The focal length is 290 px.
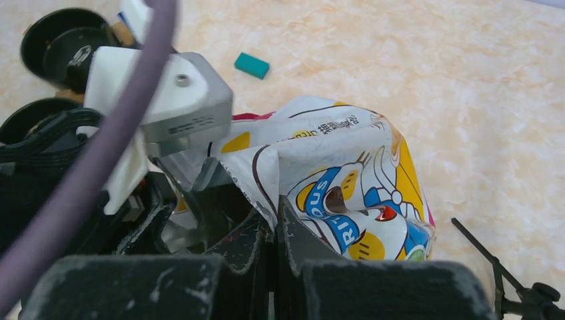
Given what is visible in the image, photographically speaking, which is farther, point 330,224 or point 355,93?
point 355,93

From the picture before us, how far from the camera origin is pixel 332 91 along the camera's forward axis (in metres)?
0.444

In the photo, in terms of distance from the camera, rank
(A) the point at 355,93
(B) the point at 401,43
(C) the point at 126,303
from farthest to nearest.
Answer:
(B) the point at 401,43
(A) the point at 355,93
(C) the point at 126,303

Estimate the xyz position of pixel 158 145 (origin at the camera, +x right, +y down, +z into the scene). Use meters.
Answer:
(-0.052, -0.007, 0.120)

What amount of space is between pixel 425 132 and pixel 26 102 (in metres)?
0.607

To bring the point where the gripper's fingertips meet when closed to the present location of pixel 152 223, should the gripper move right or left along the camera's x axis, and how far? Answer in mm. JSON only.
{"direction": "left", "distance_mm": 60}

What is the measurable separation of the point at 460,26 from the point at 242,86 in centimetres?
38.3

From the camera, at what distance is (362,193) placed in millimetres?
193

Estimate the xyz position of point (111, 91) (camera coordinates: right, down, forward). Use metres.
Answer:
(-0.071, -0.029, 0.118)

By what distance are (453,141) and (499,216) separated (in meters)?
0.117

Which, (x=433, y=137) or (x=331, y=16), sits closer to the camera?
(x=433, y=137)

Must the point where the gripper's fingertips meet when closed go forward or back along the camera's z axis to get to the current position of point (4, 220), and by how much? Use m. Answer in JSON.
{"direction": "back", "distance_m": 0.038}

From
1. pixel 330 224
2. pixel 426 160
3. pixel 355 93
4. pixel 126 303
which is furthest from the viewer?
pixel 355 93

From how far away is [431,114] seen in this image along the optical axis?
43.1 cm

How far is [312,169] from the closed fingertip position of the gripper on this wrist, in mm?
32

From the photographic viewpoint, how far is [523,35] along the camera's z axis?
477 mm

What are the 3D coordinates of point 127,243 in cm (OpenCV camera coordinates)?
(-7.6, 4.0, 14.0)

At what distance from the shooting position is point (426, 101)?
1.437ft

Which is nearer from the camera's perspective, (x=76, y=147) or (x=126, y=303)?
(x=126, y=303)

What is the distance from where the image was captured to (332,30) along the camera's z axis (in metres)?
0.480

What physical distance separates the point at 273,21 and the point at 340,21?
0.375 ft

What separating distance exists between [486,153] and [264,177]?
41.7 cm

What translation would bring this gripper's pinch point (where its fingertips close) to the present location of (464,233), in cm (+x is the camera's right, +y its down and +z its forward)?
(23.7, 7.2, 21.8)

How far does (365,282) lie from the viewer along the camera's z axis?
0.031 metres

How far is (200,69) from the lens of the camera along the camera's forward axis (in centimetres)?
12.5

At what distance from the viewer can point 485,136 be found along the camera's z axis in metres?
0.420

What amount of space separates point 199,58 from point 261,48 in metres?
0.367
